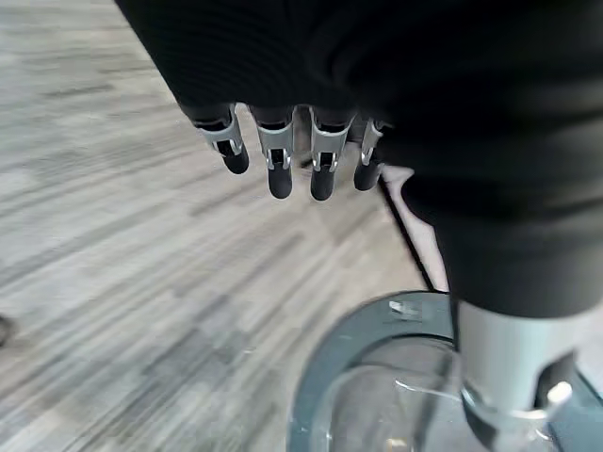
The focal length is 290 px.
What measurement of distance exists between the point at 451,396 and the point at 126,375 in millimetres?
490

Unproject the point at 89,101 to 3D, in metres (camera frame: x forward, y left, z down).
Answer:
(0.533, 0.393, -0.256)

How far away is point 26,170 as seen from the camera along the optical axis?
0.454 m

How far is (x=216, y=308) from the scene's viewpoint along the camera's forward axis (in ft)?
2.021

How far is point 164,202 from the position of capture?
1.929ft

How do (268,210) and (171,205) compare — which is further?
(268,210)

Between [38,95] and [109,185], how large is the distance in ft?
0.568

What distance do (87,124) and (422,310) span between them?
2.093ft

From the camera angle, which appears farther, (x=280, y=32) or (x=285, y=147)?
(x=285, y=147)

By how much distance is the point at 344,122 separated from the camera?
11.5 centimetres

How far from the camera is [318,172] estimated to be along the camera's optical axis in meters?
0.183

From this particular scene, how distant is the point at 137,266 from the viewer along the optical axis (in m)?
0.533

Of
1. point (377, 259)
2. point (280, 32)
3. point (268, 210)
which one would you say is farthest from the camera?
point (377, 259)

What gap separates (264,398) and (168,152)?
567mm

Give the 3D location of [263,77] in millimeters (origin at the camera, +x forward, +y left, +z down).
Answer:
(77, 12, -43)

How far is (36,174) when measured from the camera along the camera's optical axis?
461 millimetres

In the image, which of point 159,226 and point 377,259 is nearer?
point 159,226

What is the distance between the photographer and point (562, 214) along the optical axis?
0.157ft

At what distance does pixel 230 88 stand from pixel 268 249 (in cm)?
66.6

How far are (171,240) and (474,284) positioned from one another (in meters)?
0.601

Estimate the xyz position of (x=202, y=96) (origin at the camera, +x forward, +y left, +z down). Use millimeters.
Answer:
(88, 32, -44)

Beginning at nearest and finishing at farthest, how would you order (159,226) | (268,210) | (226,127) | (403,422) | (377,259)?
(226,127)
(403,422)
(159,226)
(268,210)
(377,259)

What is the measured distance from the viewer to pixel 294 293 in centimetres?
76.7
